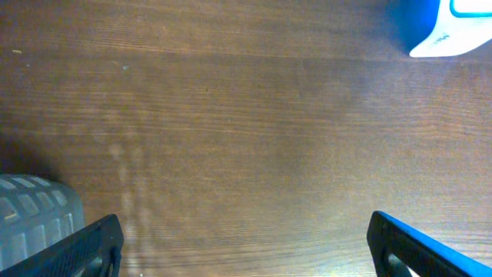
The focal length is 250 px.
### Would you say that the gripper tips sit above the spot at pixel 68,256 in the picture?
Yes.

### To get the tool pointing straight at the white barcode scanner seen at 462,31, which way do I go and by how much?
0.253 metres right / 0.058 metres up.

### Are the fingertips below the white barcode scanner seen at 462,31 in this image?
Yes.

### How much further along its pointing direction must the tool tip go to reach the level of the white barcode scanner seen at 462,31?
0.246 metres.

